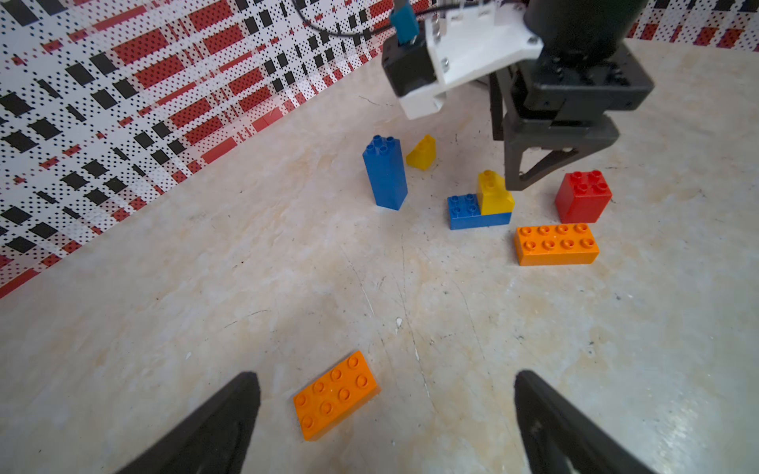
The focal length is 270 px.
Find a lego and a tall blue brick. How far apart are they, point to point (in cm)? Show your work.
Lego: pixel (346, 387), depth ≈ 21.1 cm
Tall blue brick: pixel (383, 155), depth ≈ 28.1 cm
Difference across the image ≈ 19.4 cm
Depth difference = 28.1 − 21.1 = 7.0 cm
Straight-line distance = √(difference across the image² + depth difference²) = √(19.4² + 7.0²) = 20.6 cm
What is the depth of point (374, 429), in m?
0.208
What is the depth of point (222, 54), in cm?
46.8
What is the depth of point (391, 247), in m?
0.304
